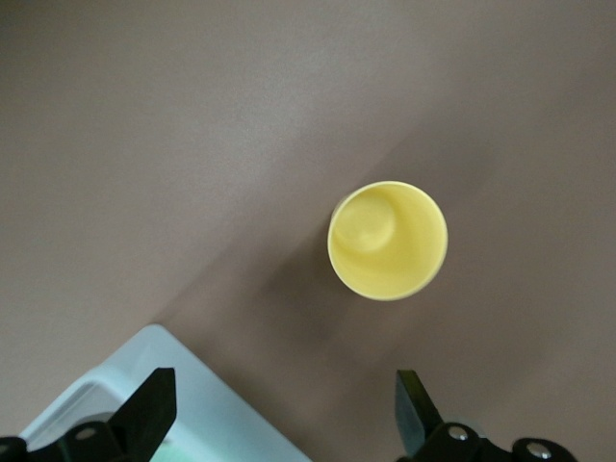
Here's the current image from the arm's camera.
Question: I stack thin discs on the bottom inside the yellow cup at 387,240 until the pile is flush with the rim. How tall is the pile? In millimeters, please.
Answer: 84

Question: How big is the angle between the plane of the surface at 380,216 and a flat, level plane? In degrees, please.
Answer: 3

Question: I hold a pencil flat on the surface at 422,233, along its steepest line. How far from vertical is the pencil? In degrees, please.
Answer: 2

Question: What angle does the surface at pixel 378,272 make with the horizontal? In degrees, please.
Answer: 85

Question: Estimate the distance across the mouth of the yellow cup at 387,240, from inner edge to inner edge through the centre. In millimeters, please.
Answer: 71

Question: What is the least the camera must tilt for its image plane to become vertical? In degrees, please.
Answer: 80

